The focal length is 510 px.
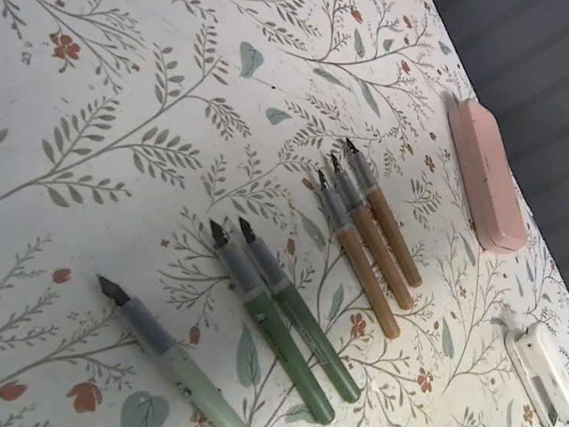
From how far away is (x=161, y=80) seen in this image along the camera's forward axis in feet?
1.022

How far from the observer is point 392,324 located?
353 millimetres

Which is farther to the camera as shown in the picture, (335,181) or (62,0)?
(335,181)

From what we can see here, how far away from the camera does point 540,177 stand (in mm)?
664

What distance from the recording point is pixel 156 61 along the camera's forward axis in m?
0.314

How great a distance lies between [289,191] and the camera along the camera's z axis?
1.131 ft

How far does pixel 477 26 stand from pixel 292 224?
490 millimetres

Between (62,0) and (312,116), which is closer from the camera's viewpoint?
(62,0)

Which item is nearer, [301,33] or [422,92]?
[301,33]

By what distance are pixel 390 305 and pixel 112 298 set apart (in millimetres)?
195

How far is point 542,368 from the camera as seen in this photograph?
1.455 feet

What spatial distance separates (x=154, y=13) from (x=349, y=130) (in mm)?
158

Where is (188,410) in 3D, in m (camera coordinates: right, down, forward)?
(-0.039, 0.083, 0.252)

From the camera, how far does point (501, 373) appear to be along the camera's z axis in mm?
439

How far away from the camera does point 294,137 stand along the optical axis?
0.368 meters

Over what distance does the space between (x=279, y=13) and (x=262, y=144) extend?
119mm

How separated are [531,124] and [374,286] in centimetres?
44.2

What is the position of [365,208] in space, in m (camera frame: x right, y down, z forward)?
(0.061, -0.003, 0.373)

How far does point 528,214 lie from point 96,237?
541mm

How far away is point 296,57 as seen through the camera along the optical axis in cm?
40.2

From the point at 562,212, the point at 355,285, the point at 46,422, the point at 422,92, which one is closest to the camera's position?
the point at 46,422

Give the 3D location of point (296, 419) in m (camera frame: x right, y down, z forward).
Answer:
(0.009, 0.104, 0.286)

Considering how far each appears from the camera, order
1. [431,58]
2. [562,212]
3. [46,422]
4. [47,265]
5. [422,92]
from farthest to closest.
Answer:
[562,212] → [431,58] → [422,92] → [47,265] → [46,422]
